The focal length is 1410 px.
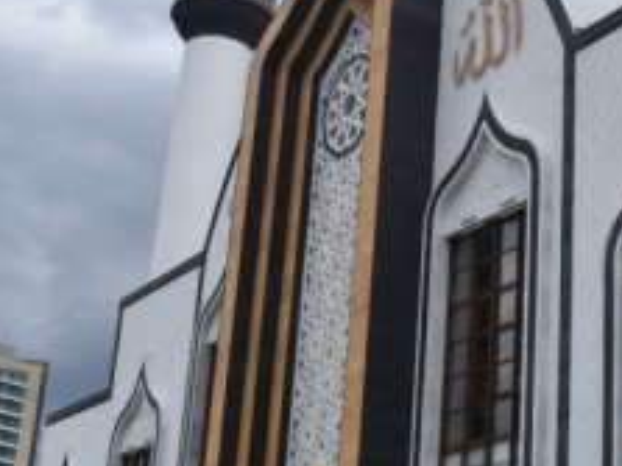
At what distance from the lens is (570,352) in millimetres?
13762

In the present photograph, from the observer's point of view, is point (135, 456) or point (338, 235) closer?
point (338, 235)

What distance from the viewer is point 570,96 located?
1483 cm

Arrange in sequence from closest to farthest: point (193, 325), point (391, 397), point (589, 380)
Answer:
point (589, 380), point (391, 397), point (193, 325)

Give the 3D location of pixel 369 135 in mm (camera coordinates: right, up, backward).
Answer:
(714, 1184, -17061)

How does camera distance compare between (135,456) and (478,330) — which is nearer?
(478,330)

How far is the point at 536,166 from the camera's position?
15046 mm

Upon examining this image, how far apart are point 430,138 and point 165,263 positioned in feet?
34.8

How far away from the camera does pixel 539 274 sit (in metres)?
14.4

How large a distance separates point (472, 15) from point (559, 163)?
9.52ft

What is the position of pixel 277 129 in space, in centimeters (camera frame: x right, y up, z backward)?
(-46, 144, -1972)

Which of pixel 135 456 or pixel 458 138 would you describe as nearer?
pixel 458 138

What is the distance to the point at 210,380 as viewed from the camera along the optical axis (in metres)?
20.9

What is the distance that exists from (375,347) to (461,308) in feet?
3.54

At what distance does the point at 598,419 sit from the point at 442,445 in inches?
105

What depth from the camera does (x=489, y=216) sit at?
15755 mm

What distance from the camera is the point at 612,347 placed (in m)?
13.2

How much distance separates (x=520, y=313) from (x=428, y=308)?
1.48 m

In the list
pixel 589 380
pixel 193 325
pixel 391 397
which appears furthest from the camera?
pixel 193 325

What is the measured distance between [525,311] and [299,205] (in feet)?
17.0

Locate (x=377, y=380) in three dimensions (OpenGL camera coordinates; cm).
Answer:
(75, -166, -1575)

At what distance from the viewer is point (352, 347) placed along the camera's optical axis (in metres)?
16.1

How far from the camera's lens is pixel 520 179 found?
15459mm
